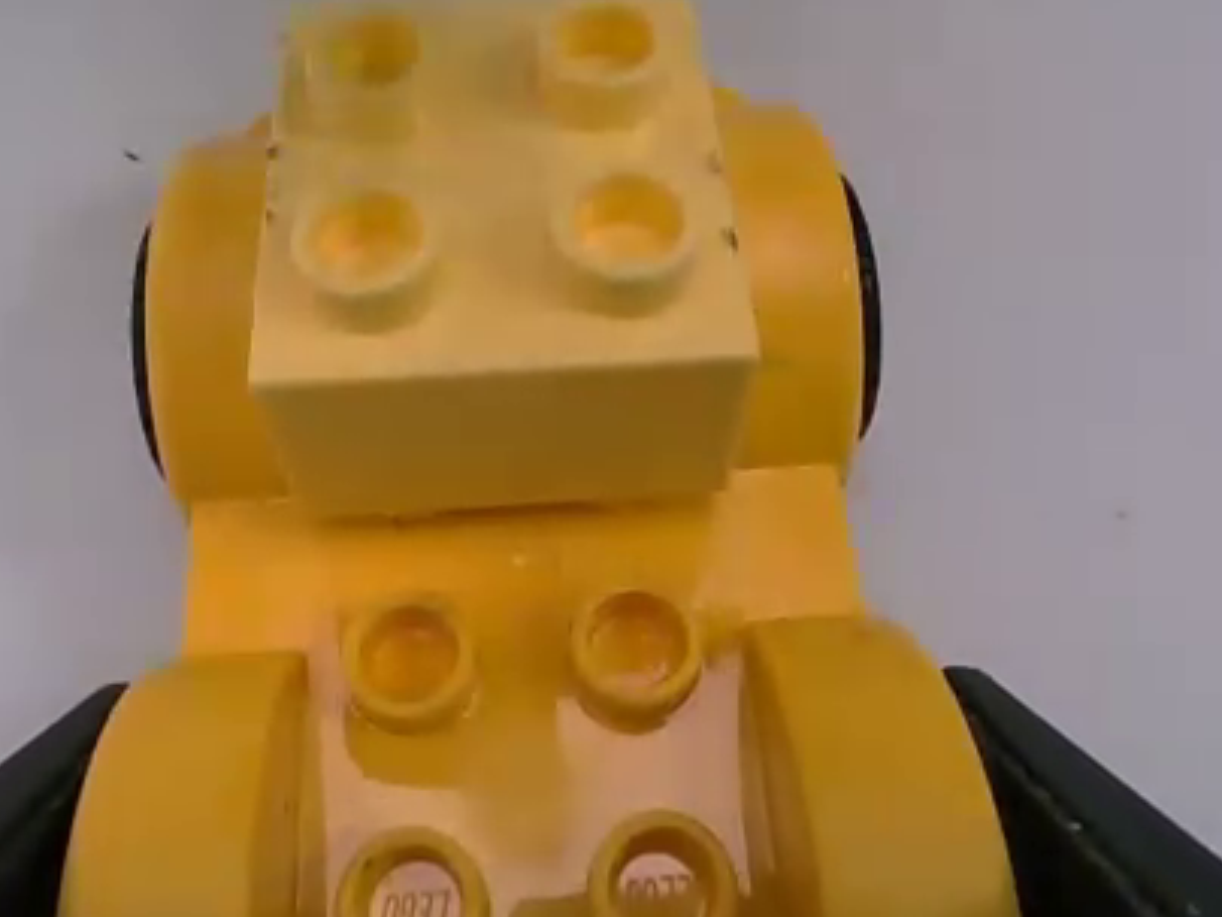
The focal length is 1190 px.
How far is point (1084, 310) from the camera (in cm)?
12.4
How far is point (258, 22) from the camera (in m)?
0.151
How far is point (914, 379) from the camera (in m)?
0.121
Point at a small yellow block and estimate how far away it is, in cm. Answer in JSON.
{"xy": [503, 319], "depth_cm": 7.5}
